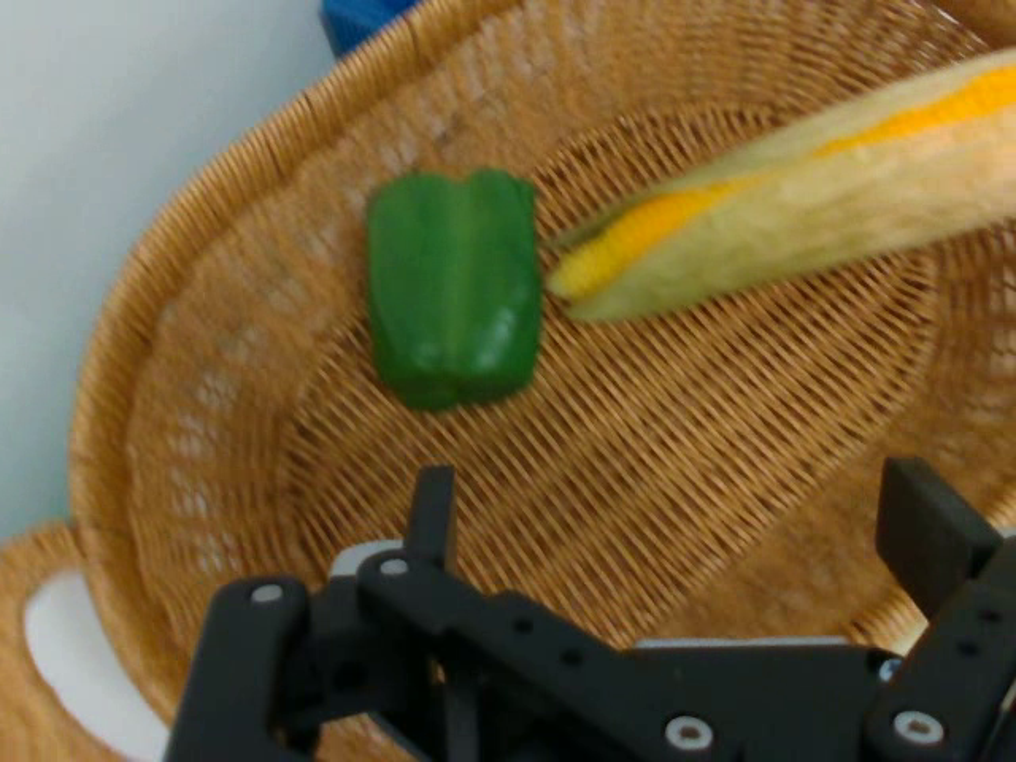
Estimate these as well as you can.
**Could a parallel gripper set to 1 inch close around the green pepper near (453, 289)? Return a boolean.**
false

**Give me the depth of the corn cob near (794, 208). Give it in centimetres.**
31.4

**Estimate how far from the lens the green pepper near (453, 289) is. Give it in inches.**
12.4

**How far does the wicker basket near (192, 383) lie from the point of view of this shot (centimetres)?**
34.5

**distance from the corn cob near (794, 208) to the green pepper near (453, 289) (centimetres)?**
11.4

